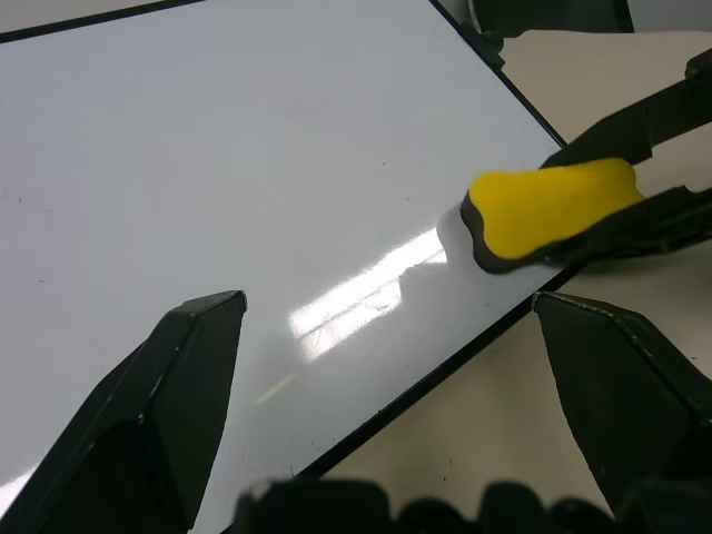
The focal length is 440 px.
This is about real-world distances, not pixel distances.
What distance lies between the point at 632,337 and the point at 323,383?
0.089 meters

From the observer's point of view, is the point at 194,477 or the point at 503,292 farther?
the point at 503,292

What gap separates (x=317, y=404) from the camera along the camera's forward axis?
0.132 meters

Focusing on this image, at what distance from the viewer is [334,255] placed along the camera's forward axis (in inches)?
6.25

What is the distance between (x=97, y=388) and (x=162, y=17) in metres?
0.188

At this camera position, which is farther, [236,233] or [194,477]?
[236,233]

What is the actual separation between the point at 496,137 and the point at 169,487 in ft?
0.619

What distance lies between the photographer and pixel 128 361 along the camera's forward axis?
6.7 centimetres

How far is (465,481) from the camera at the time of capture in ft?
0.422

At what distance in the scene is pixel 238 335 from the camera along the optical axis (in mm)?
99

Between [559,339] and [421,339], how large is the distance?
5.9cm

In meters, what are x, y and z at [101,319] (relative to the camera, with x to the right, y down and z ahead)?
(-0.076, 0.015, 0.131)

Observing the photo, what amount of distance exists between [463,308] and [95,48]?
0.180 metres

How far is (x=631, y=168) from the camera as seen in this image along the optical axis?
169mm

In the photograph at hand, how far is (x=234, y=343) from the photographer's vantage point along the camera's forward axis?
96 millimetres

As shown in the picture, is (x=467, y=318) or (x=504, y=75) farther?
(x=504, y=75)

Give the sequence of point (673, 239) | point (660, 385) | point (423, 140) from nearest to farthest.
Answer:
1. point (660, 385)
2. point (673, 239)
3. point (423, 140)

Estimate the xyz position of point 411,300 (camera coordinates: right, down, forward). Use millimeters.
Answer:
(19, 11, 156)

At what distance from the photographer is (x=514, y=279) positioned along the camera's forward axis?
16.8cm

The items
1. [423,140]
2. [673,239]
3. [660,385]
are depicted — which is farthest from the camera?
[423,140]

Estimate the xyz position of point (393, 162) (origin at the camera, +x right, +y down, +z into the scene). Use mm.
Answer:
(15, -44, 182)

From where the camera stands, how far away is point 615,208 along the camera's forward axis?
0.162 m

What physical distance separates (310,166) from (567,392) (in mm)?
122
